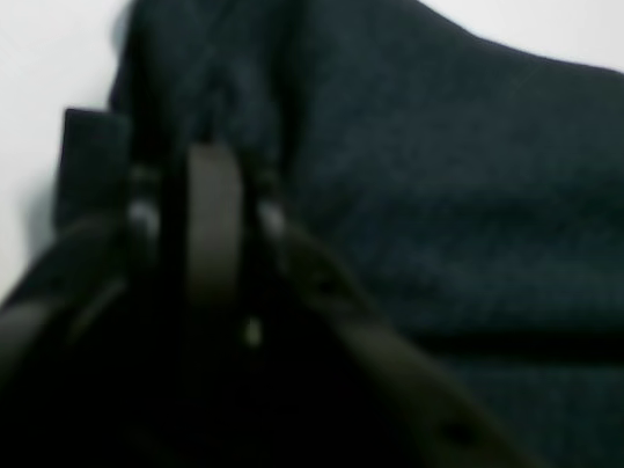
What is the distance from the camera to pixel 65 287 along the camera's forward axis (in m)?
0.085

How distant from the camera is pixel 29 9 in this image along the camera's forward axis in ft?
0.524

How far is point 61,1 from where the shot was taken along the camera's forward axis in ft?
0.533

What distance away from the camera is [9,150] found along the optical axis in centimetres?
15.0
